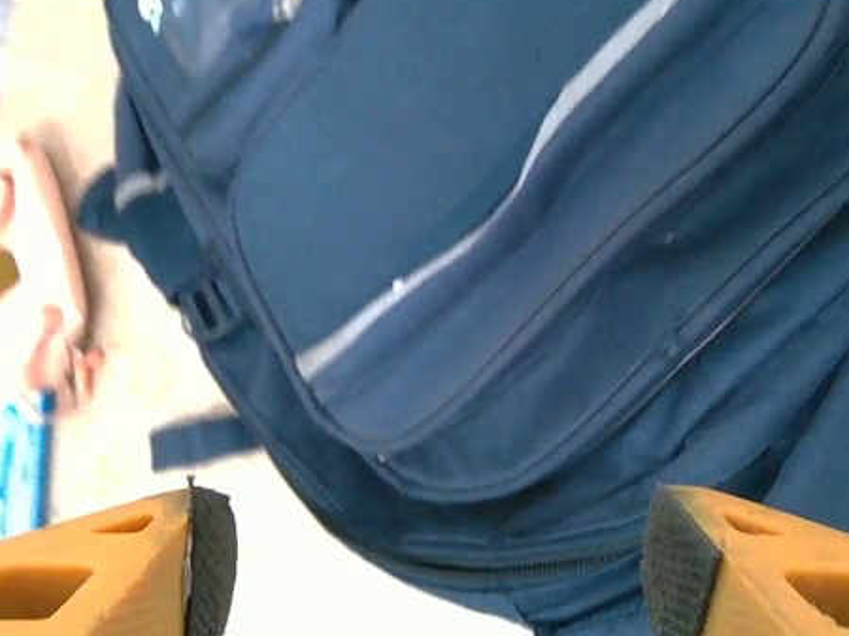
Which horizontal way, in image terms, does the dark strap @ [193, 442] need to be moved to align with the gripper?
Right.
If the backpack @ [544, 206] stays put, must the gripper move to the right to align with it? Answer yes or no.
Yes.
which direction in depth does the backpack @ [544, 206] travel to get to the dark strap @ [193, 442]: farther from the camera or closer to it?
Farther.
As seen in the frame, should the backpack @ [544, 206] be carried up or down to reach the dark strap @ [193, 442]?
Down.
